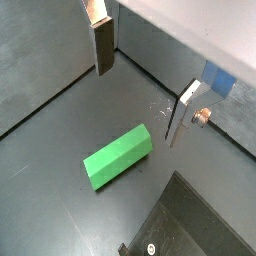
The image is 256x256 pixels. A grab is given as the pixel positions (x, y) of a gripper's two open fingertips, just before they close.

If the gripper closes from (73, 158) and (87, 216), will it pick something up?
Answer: No

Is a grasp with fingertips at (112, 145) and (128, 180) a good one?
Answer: Yes

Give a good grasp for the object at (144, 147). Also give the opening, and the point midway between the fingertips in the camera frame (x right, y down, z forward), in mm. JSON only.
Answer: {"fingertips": [[111, 138], [131, 189]], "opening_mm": 74, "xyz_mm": [-7, 39, 247]}

